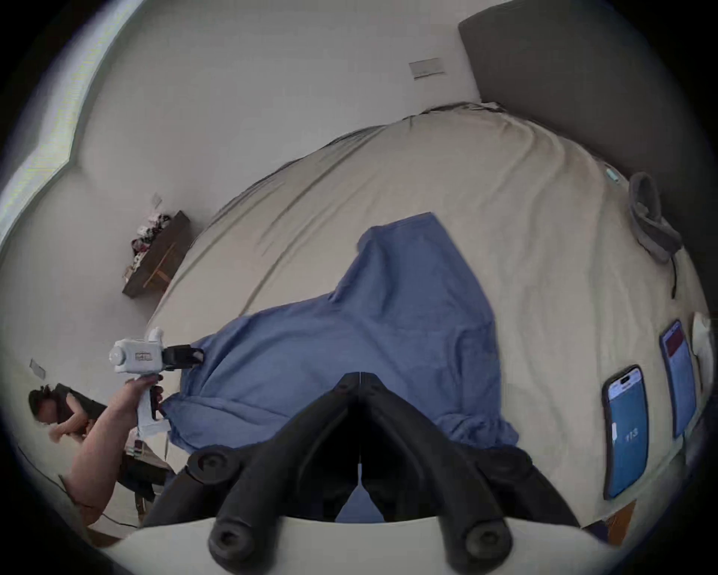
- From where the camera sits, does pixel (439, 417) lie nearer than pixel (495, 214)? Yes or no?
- Yes.
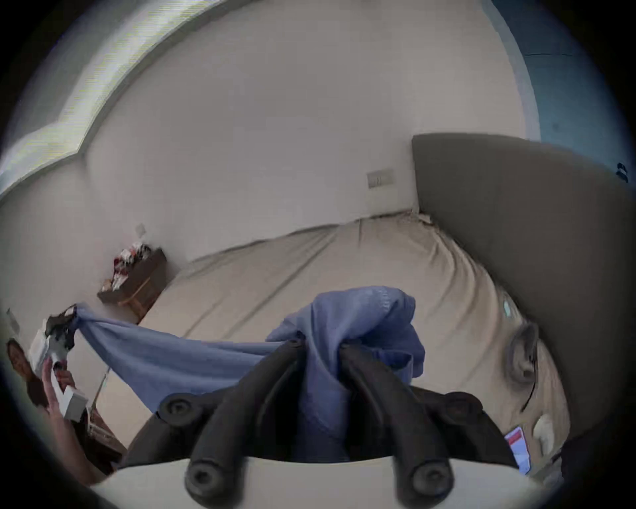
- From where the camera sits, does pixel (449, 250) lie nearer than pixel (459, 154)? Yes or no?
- No.
